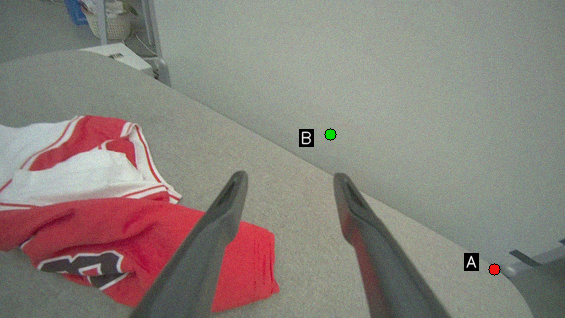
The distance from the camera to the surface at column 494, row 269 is 0.350 meters.
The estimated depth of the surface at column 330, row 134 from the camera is 0.545 meters.
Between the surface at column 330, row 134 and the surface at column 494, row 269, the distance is 0.393 meters.
